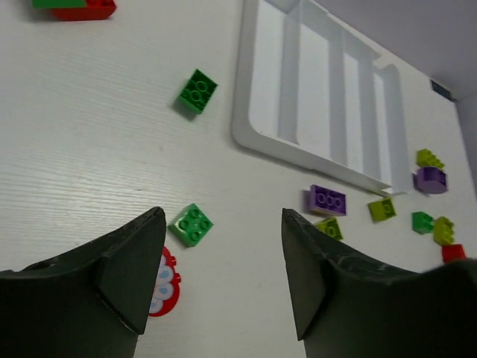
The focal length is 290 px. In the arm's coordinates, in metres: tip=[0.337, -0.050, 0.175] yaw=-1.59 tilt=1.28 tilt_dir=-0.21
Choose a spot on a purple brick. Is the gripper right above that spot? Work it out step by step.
Purple brick: pixel (326, 201)
Going straight down, the gripper lands at: (137, 247)
Gap right in the image: about 0.238 m
Gap up in the image: about 0.075 m
Image right, in the arm's axes = (cos(yaw), sin(yaw)) = (cos(-1.59), sin(-1.59)) = (-0.019, -1.000)
Image up, in the arm's axes = (-sin(yaw), cos(yaw)) = (1.000, -0.019)
Move = gap right * image right + gap up * image up = 0.238 * (-0.019, -1.000) + 0.075 * (1.000, -0.019) = (0.070, -0.239) m
New position = tip + move = (0.337, -0.050) + (0.070, -0.239) = (0.407, -0.289) m
Distance to move = sqrt(0.070^2 + (-0.239)^2) = 0.249 m
Lined up (within 0.02 m)? 0.249 >= 0.02, so no
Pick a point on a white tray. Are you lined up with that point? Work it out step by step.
White tray: pixel (315, 107)
Going straight down, the gripper lands at: (137, 247)
Gap right in the image: about 0.246 m
Gap up in the image: about 0.232 m
Image right, in the arm's axes = (cos(yaw), sin(yaw)) = (cos(-1.59), sin(-1.59)) = (-0.019, -1.000)
Image up, in the arm's axes = (-sin(yaw), cos(yaw)) = (1.000, -0.019)
Move = gap right * image right + gap up * image up = 0.246 * (-0.019, -1.000) + 0.232 * (1.000, -0.019) = (0.227, -0.250) m
New position = tip + move = (0.337, -0.050) + (0.227, -0.250) = (0.564, -0.300) m
Distance to move = sqrt(0.227^2 + (-0.250)^2) = 0.338 m
Lined up (within 0.02 m)? 0.338 >= 0.02, so no
